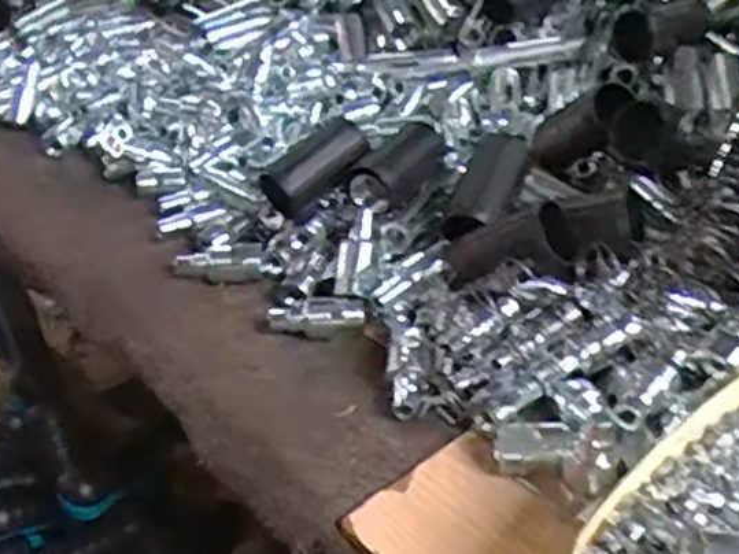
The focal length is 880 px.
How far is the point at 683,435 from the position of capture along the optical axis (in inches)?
14.13

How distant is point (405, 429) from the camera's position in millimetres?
431

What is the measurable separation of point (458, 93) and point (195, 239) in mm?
217

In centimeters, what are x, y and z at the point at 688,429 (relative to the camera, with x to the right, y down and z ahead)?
(12.8, 6.1, 36.2)

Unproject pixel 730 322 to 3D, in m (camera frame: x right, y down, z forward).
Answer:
(0.159, 0.020, 0.397)

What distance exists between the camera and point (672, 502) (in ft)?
1.086

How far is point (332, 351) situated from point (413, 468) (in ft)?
0.299

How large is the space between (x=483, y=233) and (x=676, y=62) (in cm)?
20.8

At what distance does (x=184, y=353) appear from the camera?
485 millimetres

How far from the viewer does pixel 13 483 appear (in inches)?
28.18

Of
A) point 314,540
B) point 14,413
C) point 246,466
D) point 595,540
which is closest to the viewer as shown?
point 595,540

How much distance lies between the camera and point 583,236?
432 mm

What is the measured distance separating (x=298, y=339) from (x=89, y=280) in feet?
0.482

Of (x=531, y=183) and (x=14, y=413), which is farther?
(x=14, y=413)

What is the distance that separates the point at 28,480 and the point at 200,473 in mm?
156

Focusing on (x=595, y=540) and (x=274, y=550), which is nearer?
(x=595, y=540)

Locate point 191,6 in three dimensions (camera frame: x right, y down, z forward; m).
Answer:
(-0.166, -0.252, 0.816)

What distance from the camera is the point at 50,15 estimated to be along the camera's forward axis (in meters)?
0.806

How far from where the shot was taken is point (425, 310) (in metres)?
0.478

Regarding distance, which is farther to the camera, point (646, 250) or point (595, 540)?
point (646, 250)

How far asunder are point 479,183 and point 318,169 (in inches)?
3.62

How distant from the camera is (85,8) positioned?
82.4cm

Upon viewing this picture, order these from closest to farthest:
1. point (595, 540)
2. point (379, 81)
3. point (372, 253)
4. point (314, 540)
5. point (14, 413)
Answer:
point (595, 540), point (314, 540), point (372, 253), point (379, 81), point (14, 413)
